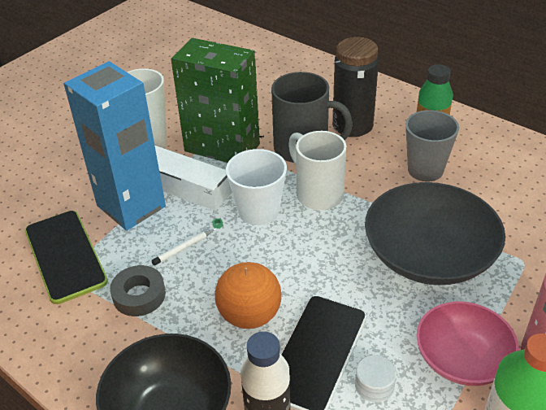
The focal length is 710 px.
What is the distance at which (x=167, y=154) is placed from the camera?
1001 millimetres

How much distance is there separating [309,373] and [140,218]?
1.081ft

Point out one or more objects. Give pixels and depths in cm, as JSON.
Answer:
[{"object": "box", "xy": [216, 98], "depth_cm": 97.2}, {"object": "phone", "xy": [65, 257], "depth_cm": 90.5}, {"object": "pen", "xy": [181, 247], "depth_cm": 91.3}, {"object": "jar", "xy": [356, 84], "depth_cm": 101.0}]

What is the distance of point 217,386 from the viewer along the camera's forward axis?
2.451ft

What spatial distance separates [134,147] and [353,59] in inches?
12.90

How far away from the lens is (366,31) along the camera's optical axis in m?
2.802

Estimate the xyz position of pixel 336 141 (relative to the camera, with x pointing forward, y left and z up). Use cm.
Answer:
(95.4, -8.5, 8.5)

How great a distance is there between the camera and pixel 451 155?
41.05 inches

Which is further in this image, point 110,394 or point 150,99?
point 150,99

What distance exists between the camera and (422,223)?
3.060 feet

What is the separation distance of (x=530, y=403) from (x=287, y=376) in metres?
0.213

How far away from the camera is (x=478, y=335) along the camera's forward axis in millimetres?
803

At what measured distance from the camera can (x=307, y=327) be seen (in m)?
0.814

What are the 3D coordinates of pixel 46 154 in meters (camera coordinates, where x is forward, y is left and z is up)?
(1.075, 0.345, 0.076)

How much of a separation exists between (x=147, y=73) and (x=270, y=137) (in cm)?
20.7

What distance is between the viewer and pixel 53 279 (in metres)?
0.878

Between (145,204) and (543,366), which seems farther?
(145,204)

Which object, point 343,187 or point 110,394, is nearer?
point 110,394
